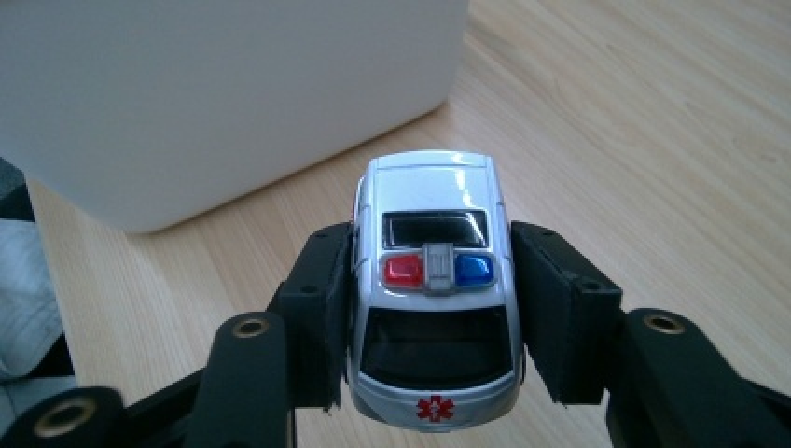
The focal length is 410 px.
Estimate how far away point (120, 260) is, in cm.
23.9
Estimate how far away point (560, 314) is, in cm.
7.7
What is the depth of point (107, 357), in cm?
21.2
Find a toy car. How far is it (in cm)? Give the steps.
Position in the image: (435, 366)
Edge pixels: (357, 291), (513, 291)
Size in pixels = 513 - 357 = 156 px
Real size: about 3.3 cm
Distance = focal length * real size / size in pixels = 410 * 3.3 / 156 = 8.7 cm
